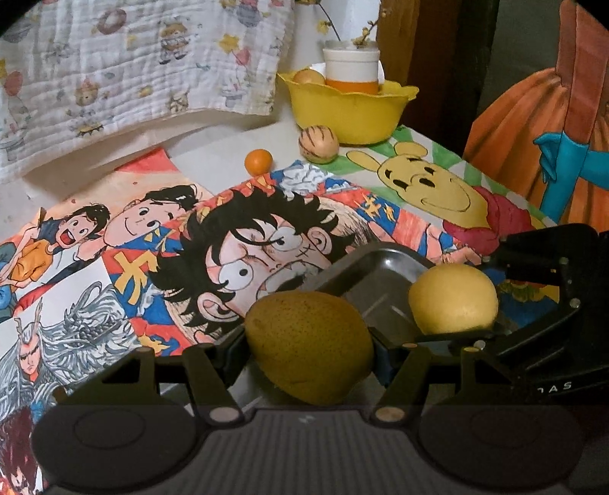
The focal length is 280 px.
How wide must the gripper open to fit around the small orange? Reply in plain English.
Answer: The small orange is approximately 35mm in width.
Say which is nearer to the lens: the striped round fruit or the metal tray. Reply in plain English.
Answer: Looking at the striped round fruit and the metal tray, what sits nearer the lens is the metal tray.
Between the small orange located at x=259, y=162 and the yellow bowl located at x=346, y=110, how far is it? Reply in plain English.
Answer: Measured point to point, the yellow bowl and the small orange are 142mm apart.
